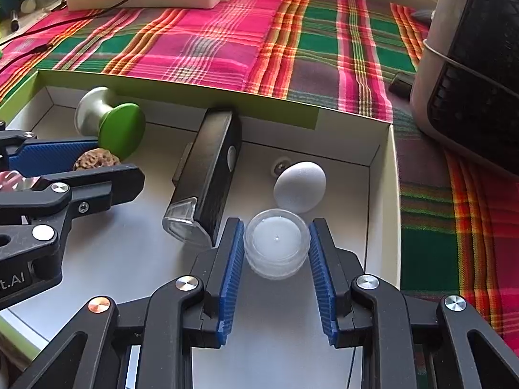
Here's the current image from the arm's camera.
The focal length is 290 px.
For the black flashlight at column 209, row 182, the width is 2.5 centimetres.
From the look of it, the black flashlight at column 209, row 182 is 11.8 centimetres from the camera.
A string stretched from the black flashlight at column 209, row 182 to the grey heater at column 509, row 63 would measure 16.2 centimetres.
